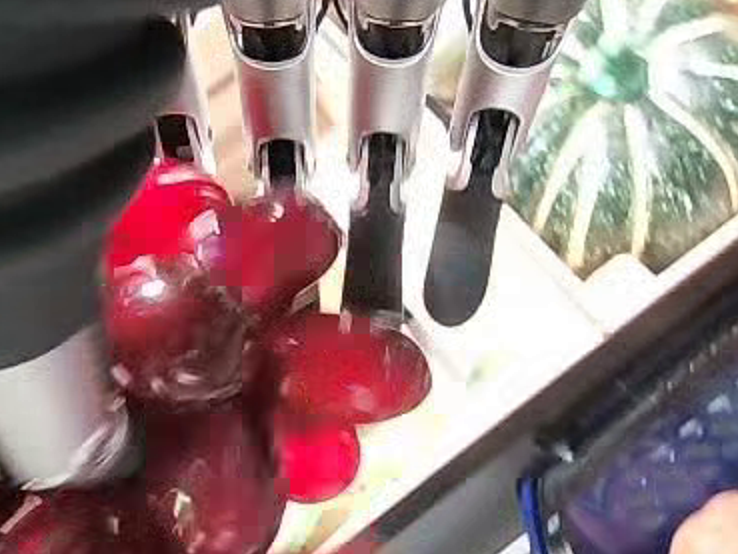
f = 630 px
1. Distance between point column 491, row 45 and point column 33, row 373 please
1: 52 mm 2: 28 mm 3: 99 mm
3
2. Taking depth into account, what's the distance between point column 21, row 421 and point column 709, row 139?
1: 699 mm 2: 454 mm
2
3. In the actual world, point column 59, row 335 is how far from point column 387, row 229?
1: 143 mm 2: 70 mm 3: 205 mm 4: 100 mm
4
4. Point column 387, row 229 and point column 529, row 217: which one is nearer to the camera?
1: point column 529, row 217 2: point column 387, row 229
2
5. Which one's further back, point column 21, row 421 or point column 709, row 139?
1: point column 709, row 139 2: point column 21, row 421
1
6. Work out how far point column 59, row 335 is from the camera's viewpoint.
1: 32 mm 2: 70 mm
2
